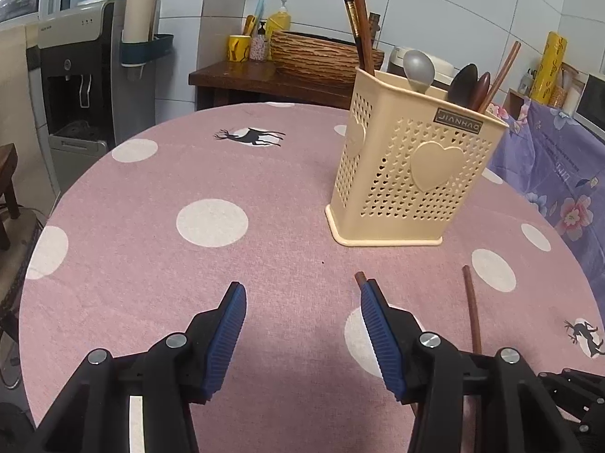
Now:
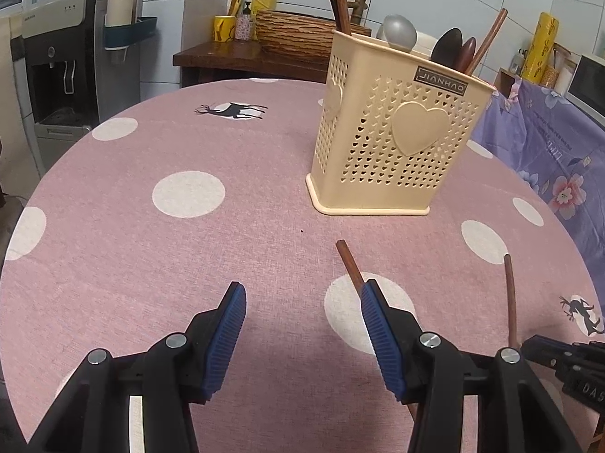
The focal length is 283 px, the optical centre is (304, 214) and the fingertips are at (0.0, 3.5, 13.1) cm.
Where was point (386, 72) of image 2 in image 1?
[408, 114]
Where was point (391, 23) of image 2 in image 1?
[410, 59]
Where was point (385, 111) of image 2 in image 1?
[405, 151]
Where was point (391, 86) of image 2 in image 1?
[411, 127]
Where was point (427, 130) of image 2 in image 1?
[443, 167]
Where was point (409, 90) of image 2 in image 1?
[428, 130]
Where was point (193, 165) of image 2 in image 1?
[214, 192]
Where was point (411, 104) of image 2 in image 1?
[430, 144]
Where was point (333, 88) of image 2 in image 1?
[355, 126]
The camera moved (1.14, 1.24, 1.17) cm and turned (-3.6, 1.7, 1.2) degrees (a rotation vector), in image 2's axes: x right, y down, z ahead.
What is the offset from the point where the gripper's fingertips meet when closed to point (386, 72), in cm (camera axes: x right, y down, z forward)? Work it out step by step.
Match in image 1: (408, 114)
Lens distortion: too large to triangulate
Depth by eye ≈ 17.0 cm
Right of the camera ≈ 5.6 cm
Down from the camera ≈ -9.7 cm
Offset = (right, down, depth) - fingertips = (5.6, -9.7, 17.0) - (0.0, 3.5, 13.1) = (5.6, -13.2, 3.9) cm
Would closing now pinch that exact spot? no
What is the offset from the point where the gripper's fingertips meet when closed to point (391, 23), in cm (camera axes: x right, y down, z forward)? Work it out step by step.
Match in image 1: (410, 59)
Lens distortion: too large to triangulate
Depth by eye ≈ 20.4 cm
Right of the camera ≈ 7.9 cm
Down from the camera ≈ -17.3 cm
Offset = (right, down, depth) - fingertips = (7.9, -17.3, 20.4) - (0.0, 3.5, 13.1) = (7.9, -20.8, 7.3) cm
Would closing now pinch that exact spot? no
